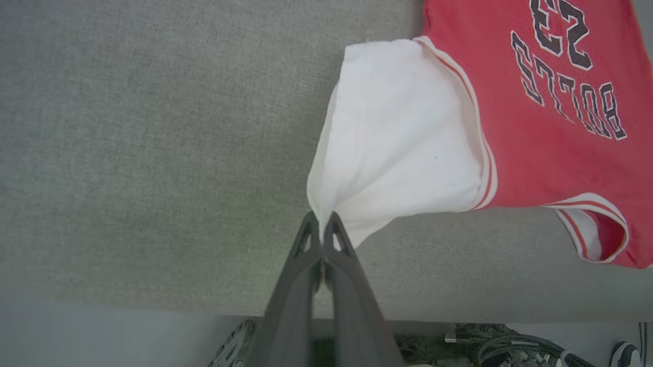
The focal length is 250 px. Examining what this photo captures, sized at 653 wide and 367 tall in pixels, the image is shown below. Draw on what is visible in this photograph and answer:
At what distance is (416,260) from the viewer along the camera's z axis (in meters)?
0.188

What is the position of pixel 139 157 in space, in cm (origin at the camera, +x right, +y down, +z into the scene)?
(-11.6, -1.2, 15.2)

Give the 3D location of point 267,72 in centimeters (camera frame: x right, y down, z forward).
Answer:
(-3.9, -6.9, 16.5)

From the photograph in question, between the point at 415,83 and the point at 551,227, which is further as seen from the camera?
the point at 551,227

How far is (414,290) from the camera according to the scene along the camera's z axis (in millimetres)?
192

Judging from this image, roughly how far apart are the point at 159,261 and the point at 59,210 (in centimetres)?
6.7

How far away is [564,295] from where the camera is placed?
0.230m

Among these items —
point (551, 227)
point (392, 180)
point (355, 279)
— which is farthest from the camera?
point (551, 227)

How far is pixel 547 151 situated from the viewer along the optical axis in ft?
0.640

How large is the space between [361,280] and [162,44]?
0.183m

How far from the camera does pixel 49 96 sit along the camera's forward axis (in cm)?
14.4

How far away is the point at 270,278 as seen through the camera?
0.169m

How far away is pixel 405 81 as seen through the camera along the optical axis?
0.160m

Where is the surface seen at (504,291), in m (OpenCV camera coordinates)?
(0.157, 0.101, 0.213)

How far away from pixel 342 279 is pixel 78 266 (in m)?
0.181

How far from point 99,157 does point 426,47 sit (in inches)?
8.85

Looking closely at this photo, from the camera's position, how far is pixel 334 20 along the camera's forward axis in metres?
0.176

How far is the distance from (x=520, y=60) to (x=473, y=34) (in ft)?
0.173

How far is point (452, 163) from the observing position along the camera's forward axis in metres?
0.159

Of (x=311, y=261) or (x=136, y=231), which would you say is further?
(x=136, y=231)

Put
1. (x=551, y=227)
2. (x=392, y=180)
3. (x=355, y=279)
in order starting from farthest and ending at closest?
(x=551, y=227), (x=392, y=180), (x=355, y=279)

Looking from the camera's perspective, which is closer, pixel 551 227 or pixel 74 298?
pixel 74 298

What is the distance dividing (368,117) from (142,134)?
13.9cm
